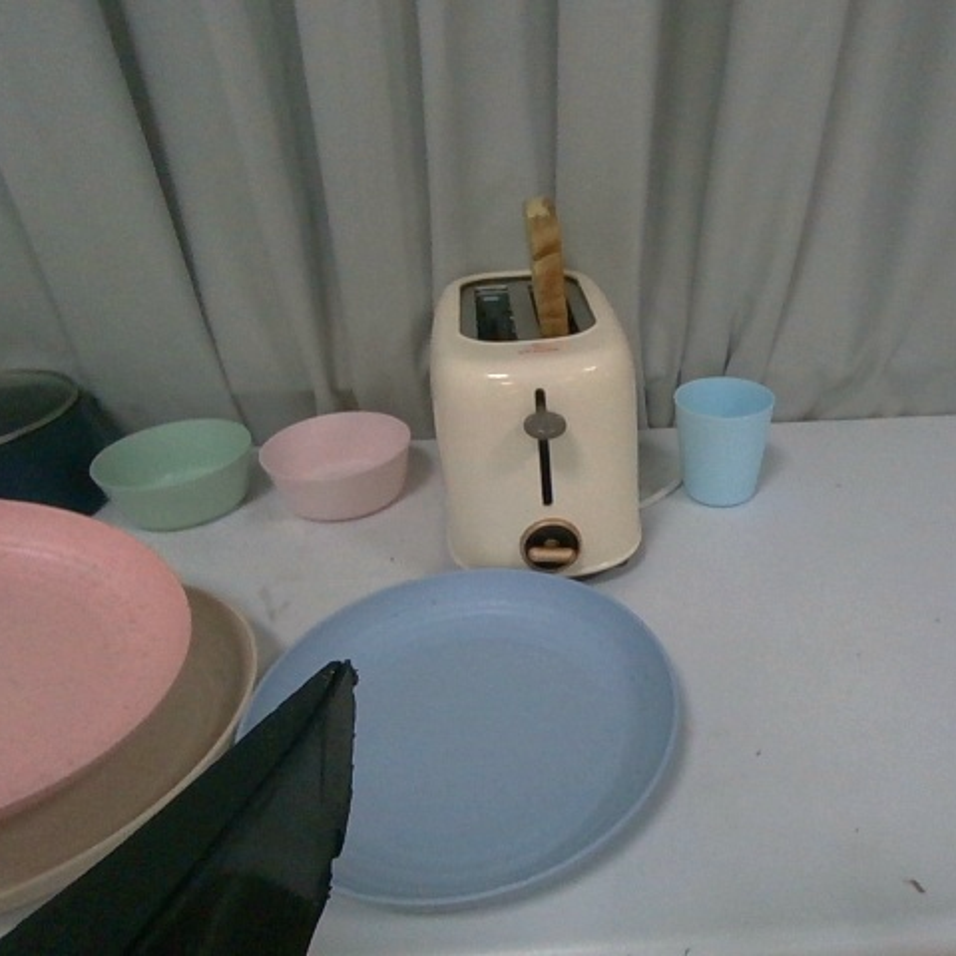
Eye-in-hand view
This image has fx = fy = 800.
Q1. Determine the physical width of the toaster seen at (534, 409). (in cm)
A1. approximately 12.7cm

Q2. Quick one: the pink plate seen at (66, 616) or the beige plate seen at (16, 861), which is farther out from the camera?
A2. the pink plate

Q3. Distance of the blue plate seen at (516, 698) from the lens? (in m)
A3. approximately 0.451m

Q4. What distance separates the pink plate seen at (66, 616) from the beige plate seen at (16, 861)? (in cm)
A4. approximately 12.7cm

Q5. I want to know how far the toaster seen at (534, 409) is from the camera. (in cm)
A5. approximately 47.5cm

